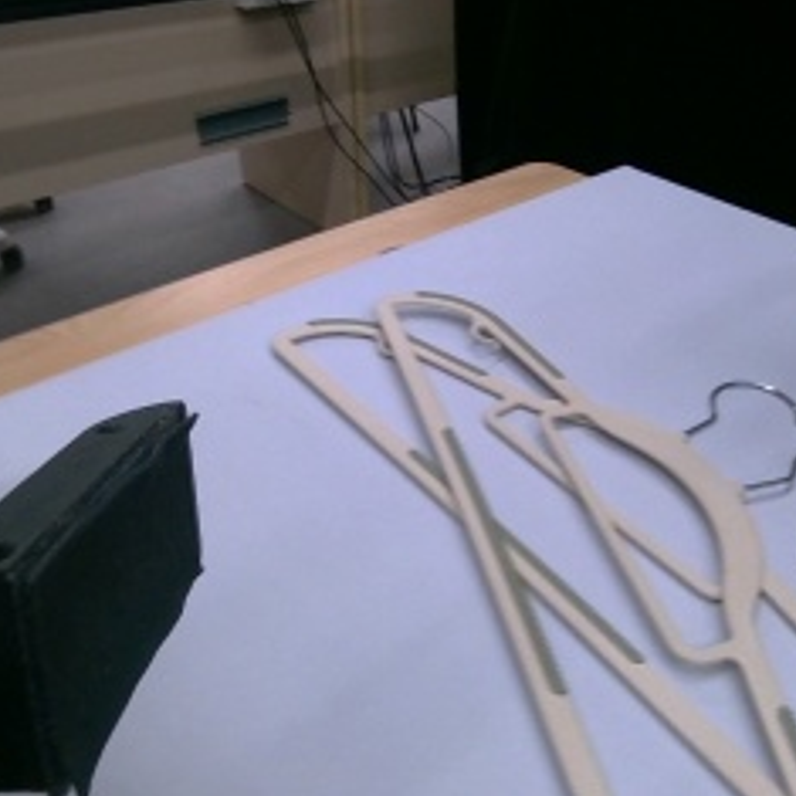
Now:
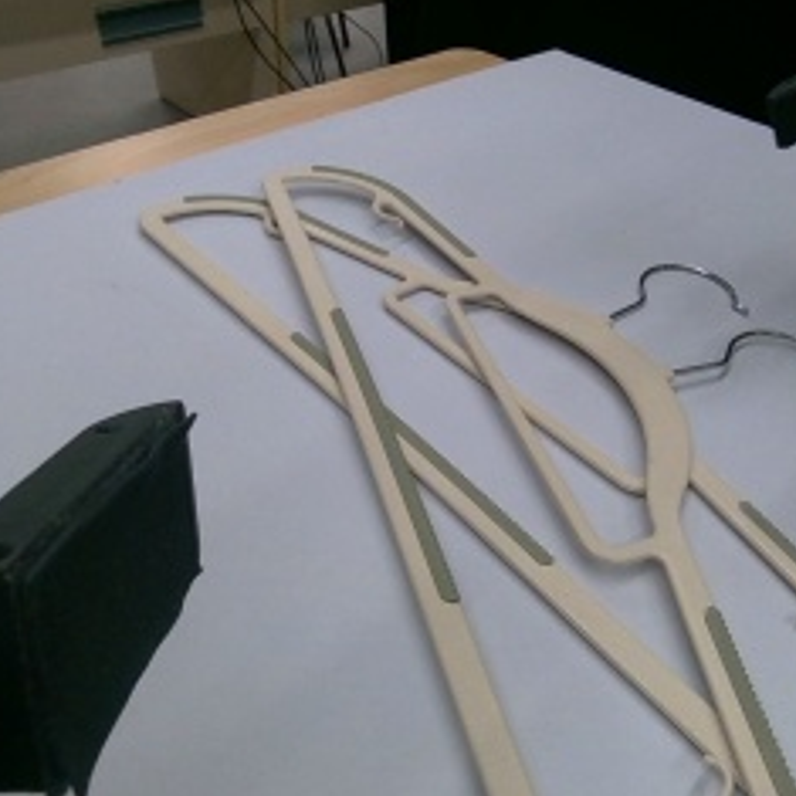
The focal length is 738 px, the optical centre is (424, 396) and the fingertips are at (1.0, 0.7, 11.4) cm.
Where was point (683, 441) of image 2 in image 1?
[754, 551]
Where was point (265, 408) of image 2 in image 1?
[391, 517]
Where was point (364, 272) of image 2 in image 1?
[465, 390]
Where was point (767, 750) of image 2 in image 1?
out of view
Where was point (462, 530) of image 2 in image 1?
[565, 630]
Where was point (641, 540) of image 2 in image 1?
[720, 643]
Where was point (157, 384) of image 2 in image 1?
[295, 494]
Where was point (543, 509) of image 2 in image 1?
[633, 613]
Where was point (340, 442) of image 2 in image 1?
[456, 548]
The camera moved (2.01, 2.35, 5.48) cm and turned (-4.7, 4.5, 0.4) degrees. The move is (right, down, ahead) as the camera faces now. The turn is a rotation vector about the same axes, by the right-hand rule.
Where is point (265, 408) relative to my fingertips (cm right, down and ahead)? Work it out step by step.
Match in image 1: (391, 517)
Lens distortion: small
With the camera's turn undone = (391, 517) rotated by (4.7, -4.5, -0.4) degrees = (334, 457)
Shift in x = 334 - 265 = 69 px
Pixels from centre = 334 - 424 = -90 px
Depth = (focal length × move right - pixels from centre × move ahead) / shift = (738 × 2.01 - (-90) × 5.48) / 69 = (1483.38 - (-493.2)) / 69 = 1976.58 / 69 = 28.6 cm
Right of the camera = (x - centre x) × depth / focal length = (265 - 424) × 28.6 / 738 = -6.2 cm
Down from the camera = (y - centre y) × depth / focal length = (408 - 396) × 28.6 / 738 = 0.5 cm
From the fingertips = (right, down, depth) - fingertips = (-6.2, 0.5, 28.6) - (1.0, 0.7, 11.4) = (-7.2, -0.2, 17.2) cm
If I closed now, would that point be between the fingertips? no
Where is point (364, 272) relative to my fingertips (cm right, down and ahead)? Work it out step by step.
Match in image 1: (465, 390)
Lens distortion: small
With the camera's turn undone = (465, 390) rotated by (4.7, -4.5, -0.4) degrees = (407, 329)
Shift in y = 329 - 272 = 57 px
Pixels from centre = 329 - 396 = -67 px
Depth = (focal length × move down - pixels from centre × move ahead) / shift = (738 × 2.35 - (-67) × 5.48) / 57 = (1734.3 - (-367.16)) / 57 = 2101.46 / 57 = 36.9 cm
Right of the camera = (x - centre x) × depth / focal length = (364 - 424) × 36.9 / 738 = -3.0 cm
Down from the camera = (y - centre y) × depth / focal length = (272 - 396) × 36.9 / 738 = -6.2 cm
From the fingertips = (right, down, depth) - fingertips = (-3.0, -6.2, 36.9) - (1.0, 0.7, 11.4) = (-4.0, -6.9, 25.5) cm
If I closed now, would that point be between the fingertips? no
